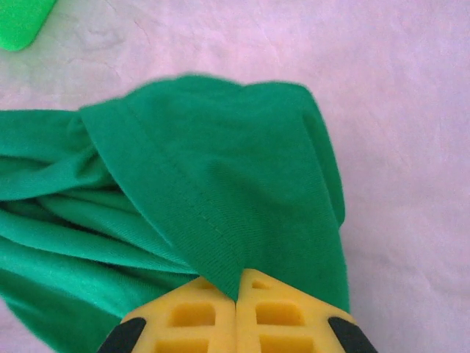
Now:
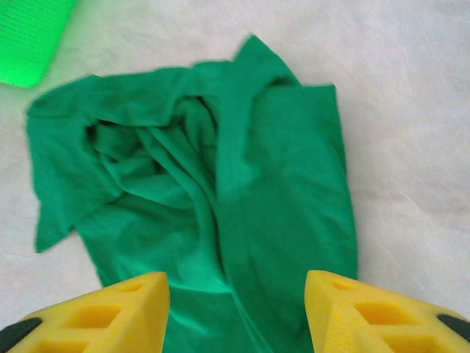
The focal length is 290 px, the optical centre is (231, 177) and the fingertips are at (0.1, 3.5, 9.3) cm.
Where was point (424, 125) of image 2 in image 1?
[449, 197]
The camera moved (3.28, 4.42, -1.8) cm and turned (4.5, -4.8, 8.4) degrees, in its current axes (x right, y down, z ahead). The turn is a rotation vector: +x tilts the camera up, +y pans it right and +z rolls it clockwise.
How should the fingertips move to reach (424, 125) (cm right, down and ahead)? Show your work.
In image 1: (449, 197)
Lens distortion: small
Corrected for the turn = (449, 197) rotated by (-4.5, 4.8, -8.4) degrees = (493, 186)
Parallax in x = 493 - 424 = 69 px
Pixels from centre = 493 - 231 = 262 px
Depth = (focal length * move right - pixels from centre * move ahead) / parallax = (290 * 3.28 - 262 * (-1.8)) / 69 = (951.2 - (-471.6)) / 69 = 1422.8 / 69 = 20.6 cm
Right of the camera: about 13.9 cm
Down from the camera: about -3.8 cm
From the fingertips = (right, down, depth) - fingertips = (13.9, -3.8, 20.6) - (0.1, 3.5, 9.3) = (13.8, -7.3, 11.3) cm
Between the fingers? no
